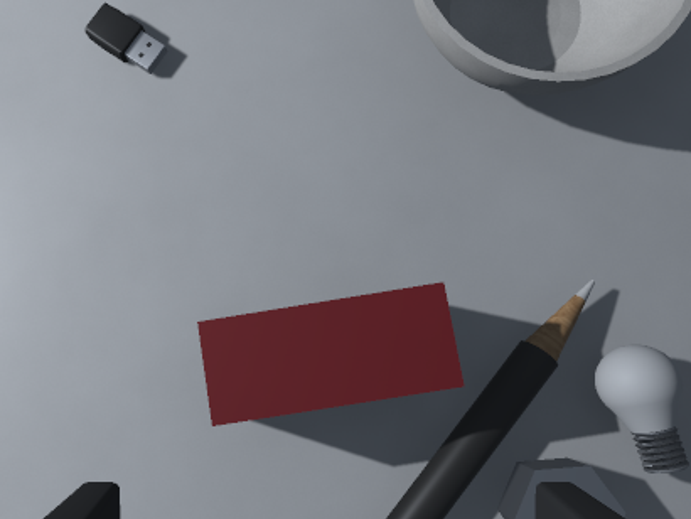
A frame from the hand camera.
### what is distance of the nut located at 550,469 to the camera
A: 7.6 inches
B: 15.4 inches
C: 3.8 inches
A

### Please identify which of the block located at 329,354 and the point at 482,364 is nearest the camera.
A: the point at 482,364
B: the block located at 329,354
B

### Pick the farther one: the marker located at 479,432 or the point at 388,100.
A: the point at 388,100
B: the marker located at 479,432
A

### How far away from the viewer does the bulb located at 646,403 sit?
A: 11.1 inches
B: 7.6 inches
B

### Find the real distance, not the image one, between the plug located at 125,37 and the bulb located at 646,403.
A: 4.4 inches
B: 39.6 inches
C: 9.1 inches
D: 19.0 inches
C

